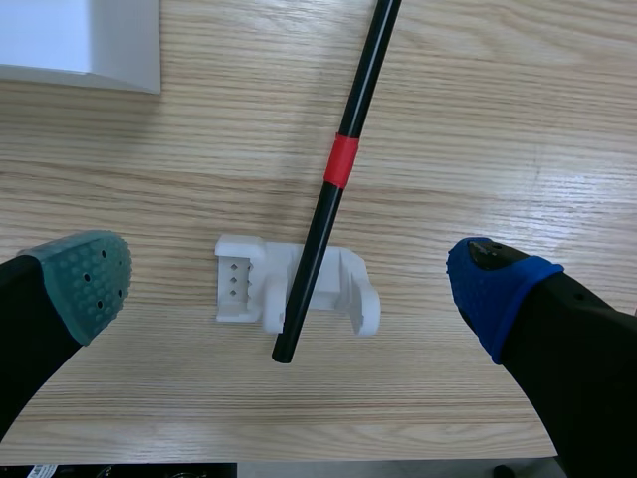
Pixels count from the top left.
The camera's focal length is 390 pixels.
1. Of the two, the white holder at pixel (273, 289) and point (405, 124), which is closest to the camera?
white holder at pixel (273, 289)
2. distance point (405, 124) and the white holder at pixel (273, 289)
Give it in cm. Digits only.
12
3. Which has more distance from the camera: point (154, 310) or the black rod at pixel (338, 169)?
point (154, 310)
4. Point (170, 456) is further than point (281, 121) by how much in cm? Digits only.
5
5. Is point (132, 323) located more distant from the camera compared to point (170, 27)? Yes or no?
Yes.
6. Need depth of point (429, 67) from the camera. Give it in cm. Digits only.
22
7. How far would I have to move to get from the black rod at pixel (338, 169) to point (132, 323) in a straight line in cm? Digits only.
16
